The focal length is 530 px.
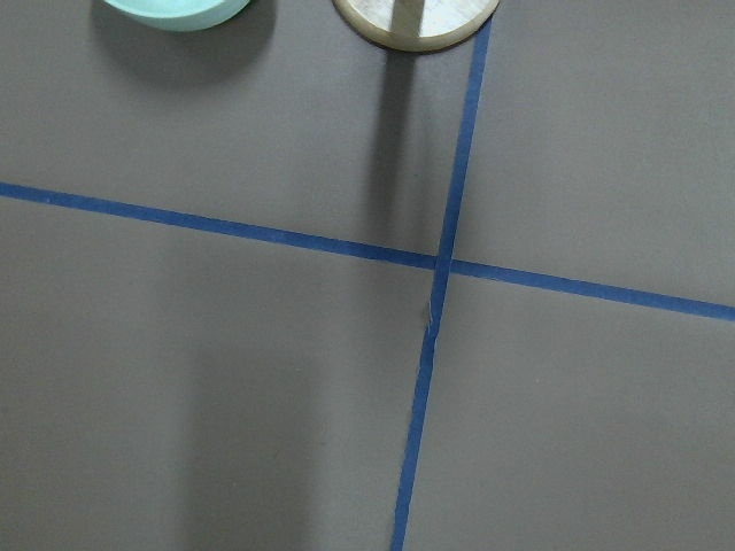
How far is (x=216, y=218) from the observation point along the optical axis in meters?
0.381

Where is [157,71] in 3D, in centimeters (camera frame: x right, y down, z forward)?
(-15.3, -14.7, 38.6)

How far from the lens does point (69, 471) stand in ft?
1.225

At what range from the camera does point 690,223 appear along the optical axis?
380 millimetres

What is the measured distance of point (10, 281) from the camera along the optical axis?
0.379 m

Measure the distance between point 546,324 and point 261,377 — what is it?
0.674 ft

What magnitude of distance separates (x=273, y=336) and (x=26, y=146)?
227 millimetres

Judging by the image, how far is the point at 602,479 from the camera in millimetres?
373

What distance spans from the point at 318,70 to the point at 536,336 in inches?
9.75

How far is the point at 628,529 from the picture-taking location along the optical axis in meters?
0.371

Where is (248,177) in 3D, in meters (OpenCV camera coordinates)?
(-0.087, -0.069, 0.382)

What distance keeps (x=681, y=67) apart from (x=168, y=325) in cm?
41.5

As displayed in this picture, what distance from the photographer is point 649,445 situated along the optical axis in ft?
1.226

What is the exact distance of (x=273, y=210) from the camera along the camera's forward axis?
0.381m

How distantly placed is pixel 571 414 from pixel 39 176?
0.417 m

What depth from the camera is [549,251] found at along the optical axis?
38.0 centimetres

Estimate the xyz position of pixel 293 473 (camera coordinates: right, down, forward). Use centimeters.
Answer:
(-5.3, 14.1, 37.3)

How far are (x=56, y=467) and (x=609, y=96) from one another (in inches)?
18.72
